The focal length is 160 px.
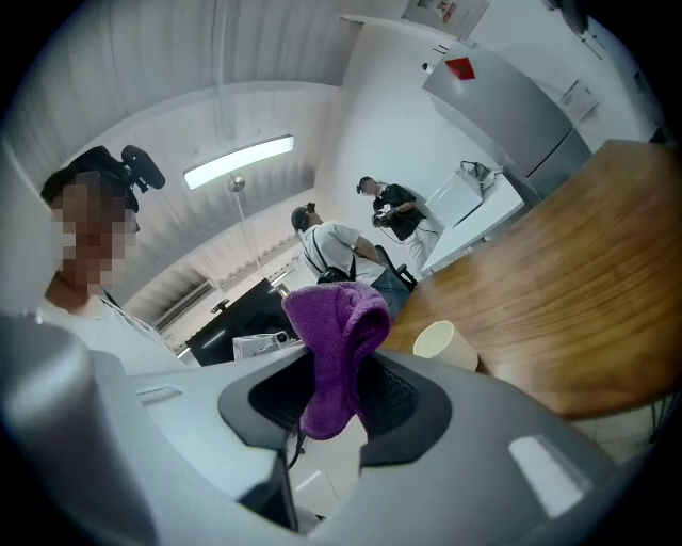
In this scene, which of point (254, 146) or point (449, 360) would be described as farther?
point (254, 146)

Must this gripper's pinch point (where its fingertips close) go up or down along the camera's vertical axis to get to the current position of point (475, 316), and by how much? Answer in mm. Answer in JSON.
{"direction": "down", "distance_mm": 58}

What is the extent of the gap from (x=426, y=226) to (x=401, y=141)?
1.036m

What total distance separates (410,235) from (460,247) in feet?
4.068

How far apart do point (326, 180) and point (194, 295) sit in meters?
3.363

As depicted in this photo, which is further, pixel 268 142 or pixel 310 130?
pixel 310 130

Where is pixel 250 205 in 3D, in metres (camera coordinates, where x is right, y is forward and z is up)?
(-1.505, 2.426, 1.100)

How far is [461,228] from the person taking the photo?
819 mm

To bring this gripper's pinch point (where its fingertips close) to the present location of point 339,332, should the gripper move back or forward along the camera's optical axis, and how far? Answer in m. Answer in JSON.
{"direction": "back", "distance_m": 0.020}

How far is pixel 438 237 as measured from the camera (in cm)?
167.9

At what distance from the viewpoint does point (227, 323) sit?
5.428 ft

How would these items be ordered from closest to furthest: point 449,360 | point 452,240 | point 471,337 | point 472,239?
point 449,360, point 471,337, point 472,239, point 452,240

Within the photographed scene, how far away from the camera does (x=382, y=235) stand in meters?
2.447

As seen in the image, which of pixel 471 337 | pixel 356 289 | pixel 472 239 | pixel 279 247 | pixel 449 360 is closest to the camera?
pixel 356 289

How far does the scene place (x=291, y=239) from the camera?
4479 millimetres

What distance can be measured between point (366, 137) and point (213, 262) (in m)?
3.399

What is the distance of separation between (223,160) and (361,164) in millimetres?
1718

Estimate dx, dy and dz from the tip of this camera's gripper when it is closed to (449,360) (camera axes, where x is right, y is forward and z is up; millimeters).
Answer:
(182, 99, -92)

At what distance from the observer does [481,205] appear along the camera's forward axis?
77.6 centimetres

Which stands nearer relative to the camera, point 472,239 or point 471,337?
point 471,337

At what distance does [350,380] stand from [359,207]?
2645mm

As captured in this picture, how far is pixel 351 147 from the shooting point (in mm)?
1951

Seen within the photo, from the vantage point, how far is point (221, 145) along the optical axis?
1.283 meters

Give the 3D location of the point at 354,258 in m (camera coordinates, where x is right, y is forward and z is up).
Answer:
(0.098, 1.052, 0.074)

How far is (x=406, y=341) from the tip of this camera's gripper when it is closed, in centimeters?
47.3

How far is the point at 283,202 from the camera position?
2.715 metres

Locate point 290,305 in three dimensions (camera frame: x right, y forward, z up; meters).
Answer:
(-0.030, 0.093, -0.022)
